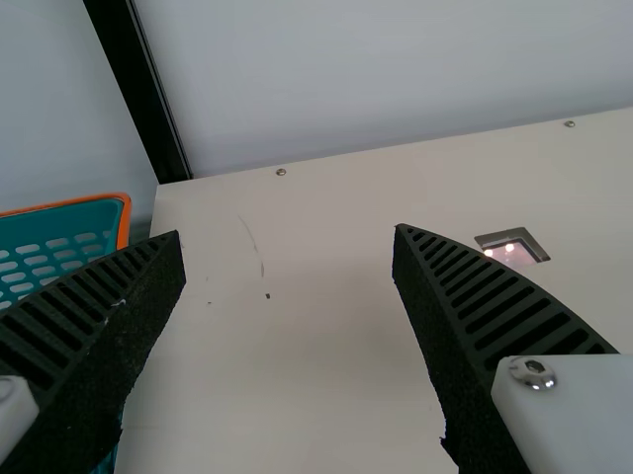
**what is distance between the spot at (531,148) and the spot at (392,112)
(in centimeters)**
18.9 cm

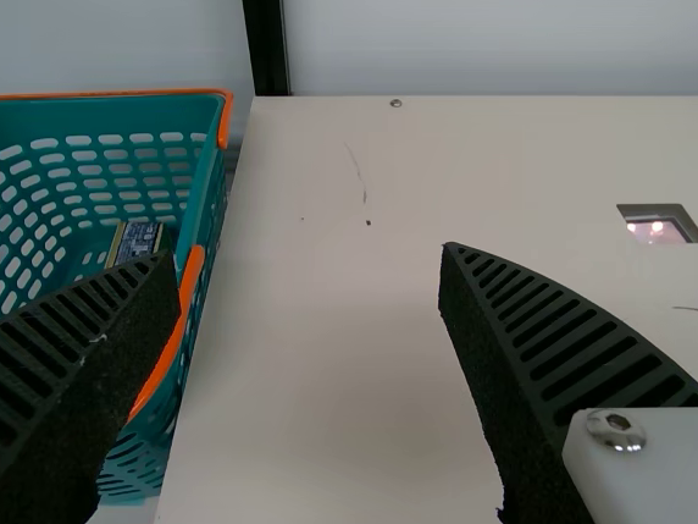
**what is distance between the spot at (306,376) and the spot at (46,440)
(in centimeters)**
24.9 cm

